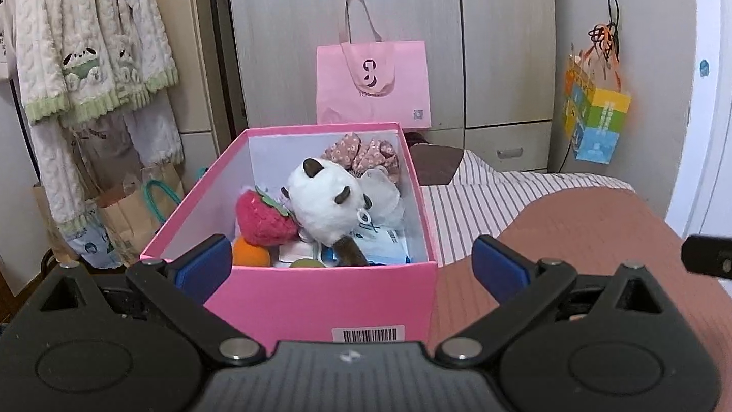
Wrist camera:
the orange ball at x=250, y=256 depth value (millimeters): 356
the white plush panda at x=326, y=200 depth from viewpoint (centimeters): 34
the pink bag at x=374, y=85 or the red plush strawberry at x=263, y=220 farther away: pink bag
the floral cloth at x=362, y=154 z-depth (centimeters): 44
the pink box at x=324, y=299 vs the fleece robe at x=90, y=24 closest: pink box
